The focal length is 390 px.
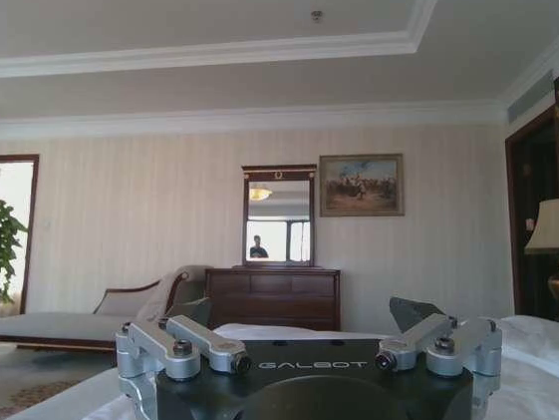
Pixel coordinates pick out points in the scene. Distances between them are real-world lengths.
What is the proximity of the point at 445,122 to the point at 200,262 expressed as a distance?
274.8 centimetres

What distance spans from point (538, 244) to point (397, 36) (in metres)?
1.725

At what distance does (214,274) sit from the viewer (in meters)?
3.381

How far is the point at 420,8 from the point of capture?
253.9 centimetres

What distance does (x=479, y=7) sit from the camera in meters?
2.410

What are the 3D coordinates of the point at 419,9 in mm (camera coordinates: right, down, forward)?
(911, -1309, 2569)

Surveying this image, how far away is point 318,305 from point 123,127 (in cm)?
278.5

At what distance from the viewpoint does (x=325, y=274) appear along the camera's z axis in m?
3.252

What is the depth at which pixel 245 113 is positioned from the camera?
4.037 meters

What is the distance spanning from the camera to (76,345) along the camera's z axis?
3.232 metres

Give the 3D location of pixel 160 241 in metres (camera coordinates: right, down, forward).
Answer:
(-1.203, 0.324, 3.981)

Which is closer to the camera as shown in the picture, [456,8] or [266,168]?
[456,8]

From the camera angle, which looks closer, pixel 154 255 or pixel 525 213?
pixel 525 213

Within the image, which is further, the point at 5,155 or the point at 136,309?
the point at 5,155

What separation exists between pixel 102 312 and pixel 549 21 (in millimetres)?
4324

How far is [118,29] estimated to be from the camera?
2.841m

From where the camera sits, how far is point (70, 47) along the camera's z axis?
3081 millimetres
